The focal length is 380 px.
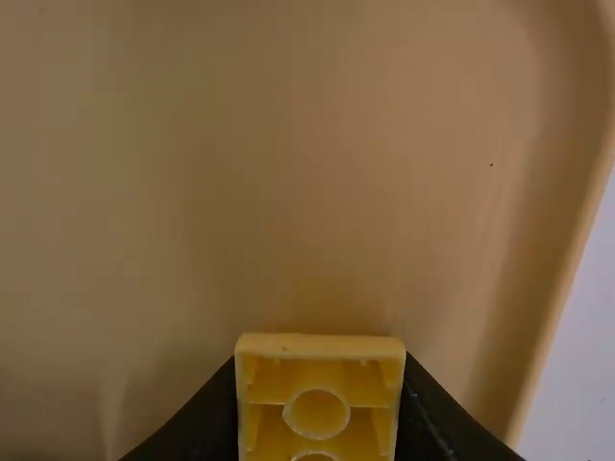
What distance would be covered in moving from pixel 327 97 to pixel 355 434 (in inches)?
2.83

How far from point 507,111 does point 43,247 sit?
0.110m

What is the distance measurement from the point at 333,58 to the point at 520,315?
74mm

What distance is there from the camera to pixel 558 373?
9.9cm

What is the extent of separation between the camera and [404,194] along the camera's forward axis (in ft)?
0.273

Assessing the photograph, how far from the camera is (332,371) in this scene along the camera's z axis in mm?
78

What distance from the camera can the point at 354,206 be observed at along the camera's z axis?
3.32 inches

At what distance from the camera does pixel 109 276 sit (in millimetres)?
92

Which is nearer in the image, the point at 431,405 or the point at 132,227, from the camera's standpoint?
the point at 431,405

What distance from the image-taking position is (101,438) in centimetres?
10.7

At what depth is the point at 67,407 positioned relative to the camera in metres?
0.104

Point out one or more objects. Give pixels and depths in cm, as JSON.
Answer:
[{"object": "yellow block", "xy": [322, 376], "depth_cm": 7.7}]

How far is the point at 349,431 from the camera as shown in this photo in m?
0.081

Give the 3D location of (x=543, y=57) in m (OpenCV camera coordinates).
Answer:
(0.045, -0.035, 0.073)

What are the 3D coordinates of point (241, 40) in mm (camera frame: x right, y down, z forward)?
(-15, -39, 75)

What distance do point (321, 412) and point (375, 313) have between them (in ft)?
0.086
